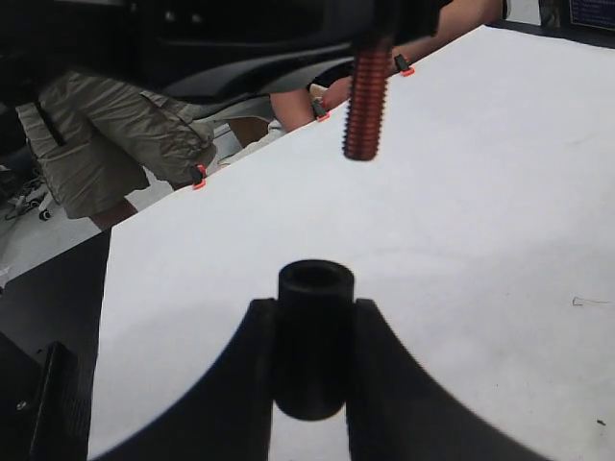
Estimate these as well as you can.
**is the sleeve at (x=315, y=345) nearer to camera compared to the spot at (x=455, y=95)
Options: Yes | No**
Yes

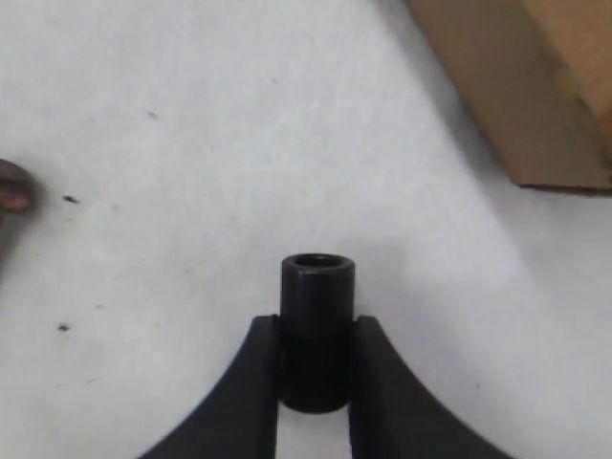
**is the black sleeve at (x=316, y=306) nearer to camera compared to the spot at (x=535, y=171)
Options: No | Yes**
Yes

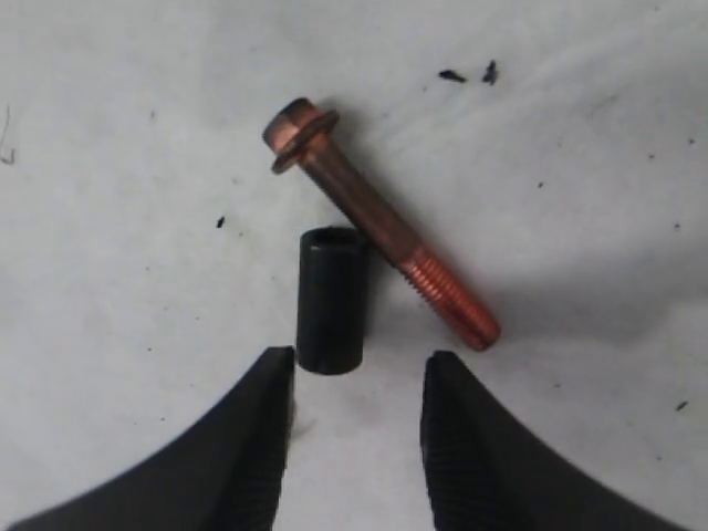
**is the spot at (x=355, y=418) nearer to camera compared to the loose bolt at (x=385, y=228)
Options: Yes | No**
No

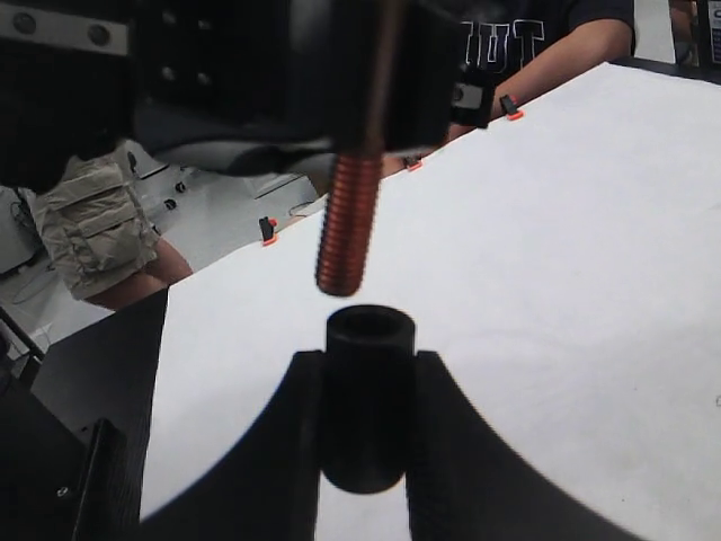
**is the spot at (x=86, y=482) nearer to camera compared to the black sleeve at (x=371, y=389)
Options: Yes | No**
No

